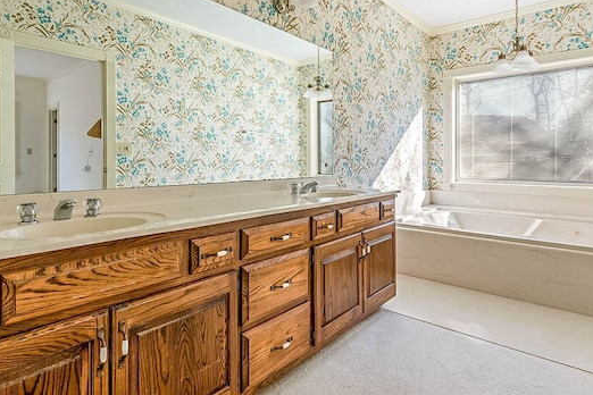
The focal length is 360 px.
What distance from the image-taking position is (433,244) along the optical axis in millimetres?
2976

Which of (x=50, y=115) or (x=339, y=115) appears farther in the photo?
(x=339, y=115)

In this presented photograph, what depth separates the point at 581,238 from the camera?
3043 mm

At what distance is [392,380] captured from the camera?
5.61ft

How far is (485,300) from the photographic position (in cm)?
264

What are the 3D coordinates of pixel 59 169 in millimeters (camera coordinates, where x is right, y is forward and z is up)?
(-907, 1350, 108)

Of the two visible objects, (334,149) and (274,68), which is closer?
(274,68)

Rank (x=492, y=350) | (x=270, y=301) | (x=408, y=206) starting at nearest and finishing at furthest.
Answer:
(x=270, y=301) < (x=492, y=350) < (x=408, y=206)

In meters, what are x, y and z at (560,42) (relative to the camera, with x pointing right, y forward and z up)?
(2.34, 3.18, 1.38)

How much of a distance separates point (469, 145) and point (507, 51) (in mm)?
964

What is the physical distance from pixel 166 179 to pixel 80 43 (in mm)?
641

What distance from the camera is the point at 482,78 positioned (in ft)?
12.2

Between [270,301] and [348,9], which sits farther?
[348,9]

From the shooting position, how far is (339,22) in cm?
262

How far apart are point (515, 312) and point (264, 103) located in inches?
83.7

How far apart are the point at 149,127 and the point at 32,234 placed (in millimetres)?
651

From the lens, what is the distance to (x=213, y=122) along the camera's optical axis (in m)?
1.84

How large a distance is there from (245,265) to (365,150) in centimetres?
190

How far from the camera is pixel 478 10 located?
3371mm

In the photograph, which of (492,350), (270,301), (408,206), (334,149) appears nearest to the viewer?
(270,301)

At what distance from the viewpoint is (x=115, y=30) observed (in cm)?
145

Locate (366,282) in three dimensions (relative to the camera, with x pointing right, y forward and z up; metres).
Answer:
(0.40, 2.11, -0.49)

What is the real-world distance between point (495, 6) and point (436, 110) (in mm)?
1089
